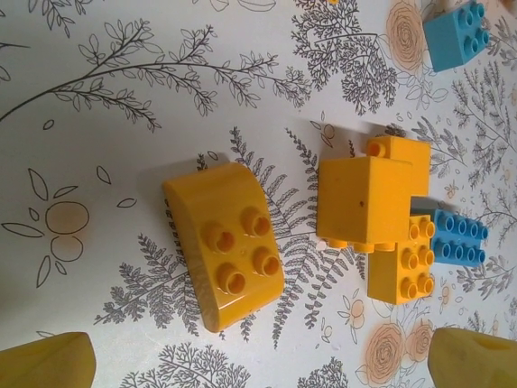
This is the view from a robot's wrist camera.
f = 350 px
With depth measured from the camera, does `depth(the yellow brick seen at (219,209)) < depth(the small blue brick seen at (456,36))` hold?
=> yes
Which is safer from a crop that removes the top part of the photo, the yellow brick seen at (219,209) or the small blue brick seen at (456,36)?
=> the yellow brick
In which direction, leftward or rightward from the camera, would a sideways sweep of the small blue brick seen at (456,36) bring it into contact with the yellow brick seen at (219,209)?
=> leftward
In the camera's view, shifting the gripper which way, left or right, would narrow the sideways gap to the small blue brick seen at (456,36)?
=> right
